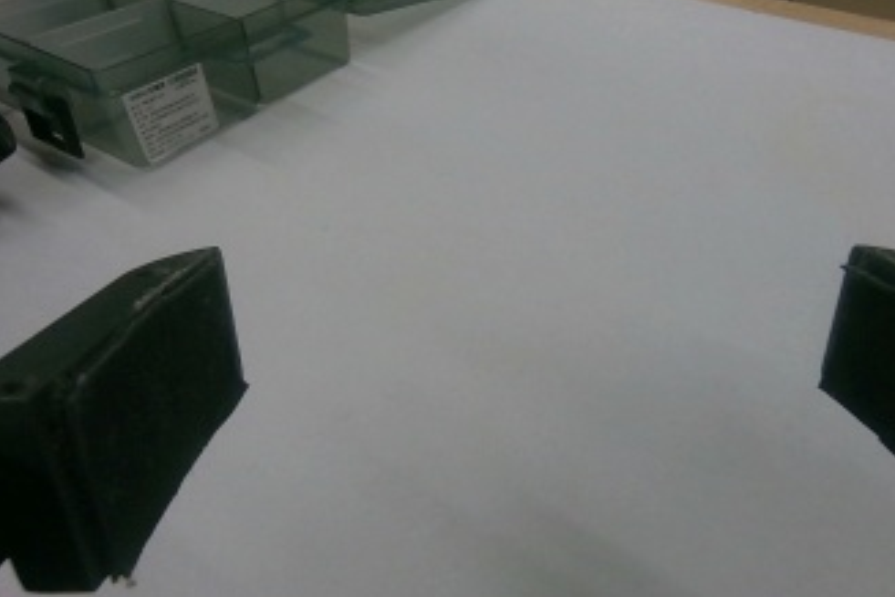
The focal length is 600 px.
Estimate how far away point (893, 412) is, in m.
0.077
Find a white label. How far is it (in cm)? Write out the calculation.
Position in the image: (168, 105)
Edge pixels: (134, 130), (210, 98)
Size in the image = sqrt((210 - 134)^2 + (130 - 98)^2) = 82 px
Real size ≈ 3.3 cm
Depth = focal length * real size / size in the image = 600 * 3.3 / 82 = 24.1 cm
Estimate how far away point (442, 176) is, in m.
0.239
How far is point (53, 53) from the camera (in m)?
0.231
